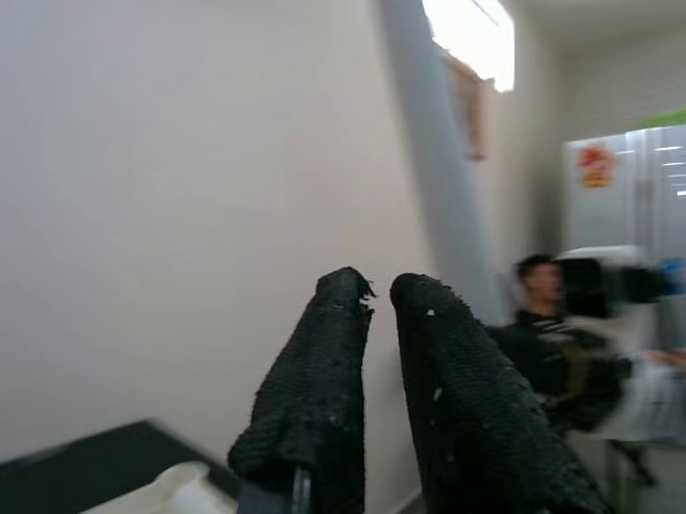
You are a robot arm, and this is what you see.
the surface at (608, 356) range from camera = 271mm
nearer of the surface at (584, 423) and the surface at (322, 368) = The surface at (322, 368)
the surface at (552, 332) depth from viewpoint = 275mm
the surface at (187, 467)–the surface at (441, 289) distance = 616mm
the surface at (187, 467) vs the surface at (645, 315) depth delta = 286mm
the surface at (441, 289) z-depth = 84mm
Distance (the surface at (322, 368), the surface at (584, 423)) = 273mm
Euclidean distance the surface at (608, 356) to the surface at (552, 332) = 36mm
